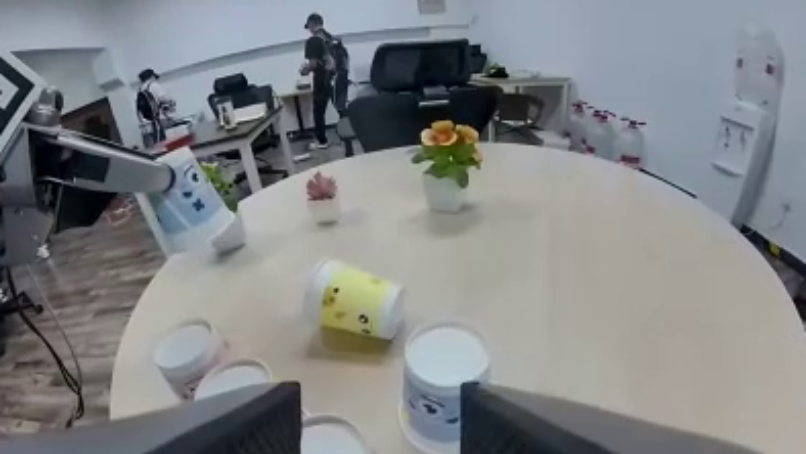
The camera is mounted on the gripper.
How much does the yellow cup at (350, 299) measure along its longest side? (in millimetres)

90

Compared to 100 millimetres, is the yellow cup at (350, 299) wider? (Y/N)

N.

Tell me the distance from the camera to the white cup at (444, 354). (in millimetres)

181

